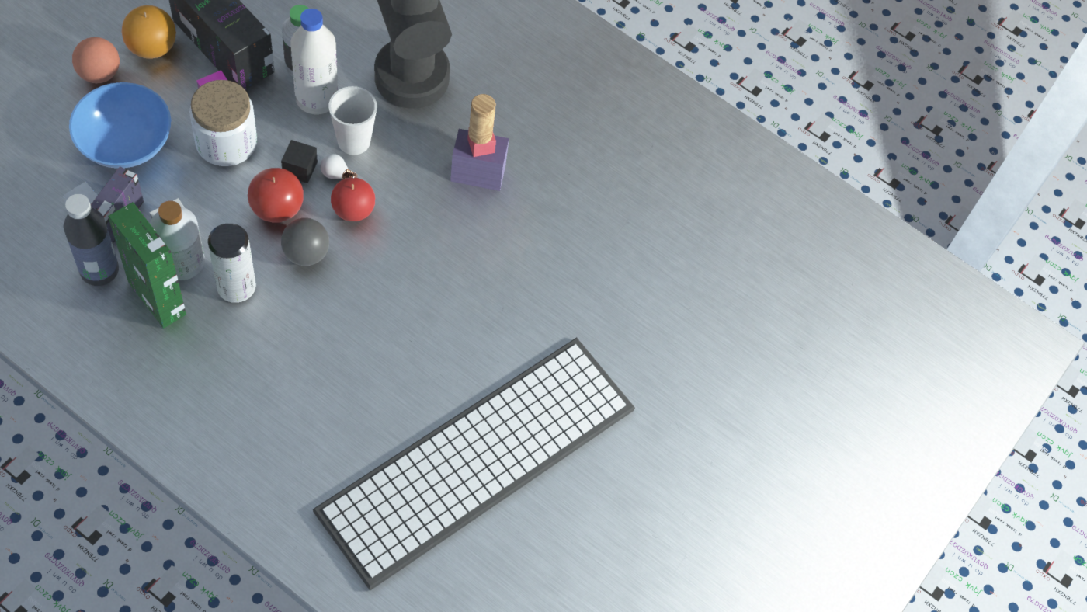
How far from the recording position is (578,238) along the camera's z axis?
7.348 feet

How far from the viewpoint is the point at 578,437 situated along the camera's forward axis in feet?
6.823

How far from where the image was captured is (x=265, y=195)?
214.9cm

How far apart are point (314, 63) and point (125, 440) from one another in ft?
1.920

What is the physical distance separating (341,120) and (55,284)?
18.27 inches

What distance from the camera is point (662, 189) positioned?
2.291 metres

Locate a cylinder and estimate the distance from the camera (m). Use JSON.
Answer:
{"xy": [481, 119], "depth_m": 2.122}

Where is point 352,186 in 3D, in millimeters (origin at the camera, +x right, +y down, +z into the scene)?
(-267, -167, 2170)

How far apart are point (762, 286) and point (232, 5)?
2.853ft

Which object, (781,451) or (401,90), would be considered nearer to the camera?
(781,451)

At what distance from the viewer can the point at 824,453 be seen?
2117 millimetres

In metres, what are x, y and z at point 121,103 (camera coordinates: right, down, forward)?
(-0.612, -0.293, 2.253)

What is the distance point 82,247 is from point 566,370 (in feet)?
2.174

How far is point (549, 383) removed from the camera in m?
2.110

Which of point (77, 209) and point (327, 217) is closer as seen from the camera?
point (77, 209)

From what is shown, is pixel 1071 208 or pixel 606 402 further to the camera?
pixel 1071 208

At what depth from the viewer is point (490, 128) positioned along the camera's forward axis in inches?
84.66

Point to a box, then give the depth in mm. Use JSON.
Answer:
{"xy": [147, 264], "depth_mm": 1958}

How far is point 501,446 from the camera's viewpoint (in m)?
2.060
